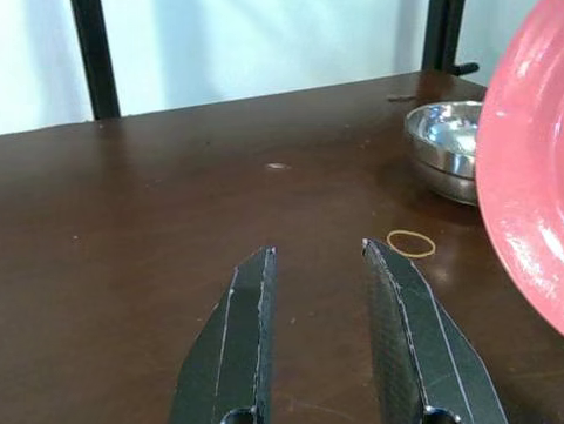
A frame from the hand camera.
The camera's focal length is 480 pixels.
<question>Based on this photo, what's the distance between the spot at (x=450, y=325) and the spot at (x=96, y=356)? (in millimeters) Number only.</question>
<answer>270</answer>
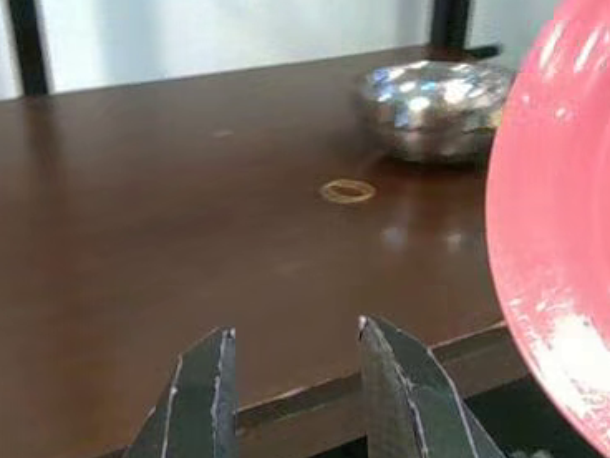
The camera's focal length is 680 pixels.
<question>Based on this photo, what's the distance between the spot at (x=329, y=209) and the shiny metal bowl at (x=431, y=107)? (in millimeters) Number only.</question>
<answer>148</answer>
